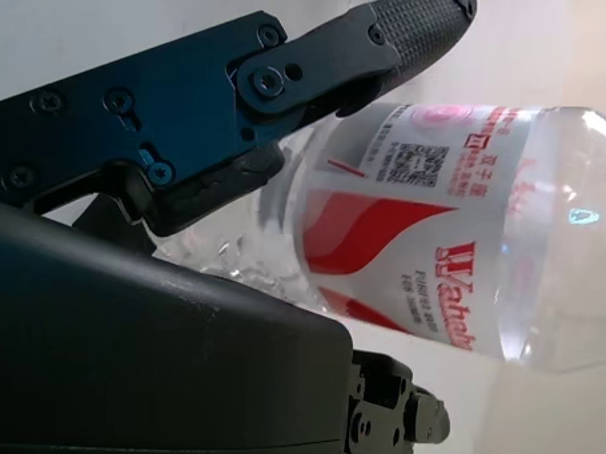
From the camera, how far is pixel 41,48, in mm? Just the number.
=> 135
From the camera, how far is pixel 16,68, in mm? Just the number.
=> 131
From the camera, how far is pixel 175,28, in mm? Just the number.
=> 170
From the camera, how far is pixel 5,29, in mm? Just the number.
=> 128
